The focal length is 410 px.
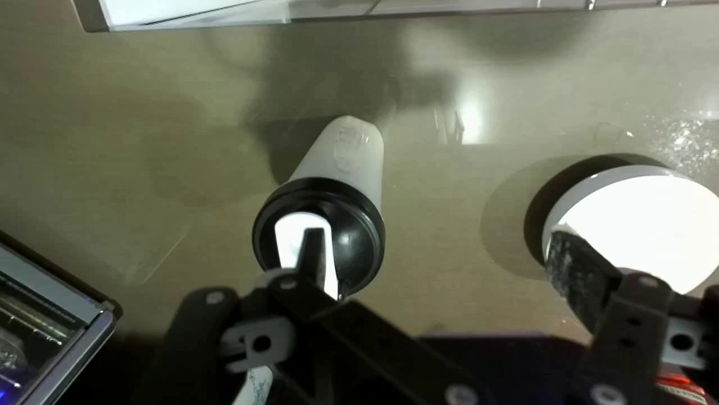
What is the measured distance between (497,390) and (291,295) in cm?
5.5

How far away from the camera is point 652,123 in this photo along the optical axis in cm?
41.2

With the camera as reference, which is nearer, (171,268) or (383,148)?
(383,148)

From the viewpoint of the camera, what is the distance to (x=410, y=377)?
0.074m

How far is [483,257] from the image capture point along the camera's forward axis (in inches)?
20.36

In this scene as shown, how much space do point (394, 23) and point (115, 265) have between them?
1.659 ft

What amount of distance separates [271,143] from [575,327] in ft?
1.533

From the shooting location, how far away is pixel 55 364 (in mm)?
525

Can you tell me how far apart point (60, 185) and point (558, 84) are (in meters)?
0.600

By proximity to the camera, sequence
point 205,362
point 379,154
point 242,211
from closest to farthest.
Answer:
point 205,362, point 379,154, point 242,211

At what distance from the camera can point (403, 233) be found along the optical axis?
51.3cm

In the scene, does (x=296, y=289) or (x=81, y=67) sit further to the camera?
(x=81, y=67)

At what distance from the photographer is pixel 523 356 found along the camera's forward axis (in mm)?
92

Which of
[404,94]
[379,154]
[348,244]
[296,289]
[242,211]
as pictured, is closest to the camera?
[296,289]

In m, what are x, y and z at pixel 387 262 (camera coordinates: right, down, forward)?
(0.034, 0.078, 0.539)

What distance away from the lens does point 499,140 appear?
439mm

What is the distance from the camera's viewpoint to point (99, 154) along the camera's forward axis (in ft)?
1.643

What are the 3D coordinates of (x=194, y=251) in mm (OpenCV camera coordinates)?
(-229, 65, 562)

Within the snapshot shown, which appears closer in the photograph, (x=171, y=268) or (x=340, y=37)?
(x=340, y=37)

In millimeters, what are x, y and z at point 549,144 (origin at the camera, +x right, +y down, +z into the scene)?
(199, -63, 435)

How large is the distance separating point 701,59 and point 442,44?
23.6cm

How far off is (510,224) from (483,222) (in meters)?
0.032

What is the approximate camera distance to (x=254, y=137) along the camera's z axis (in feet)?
1.532
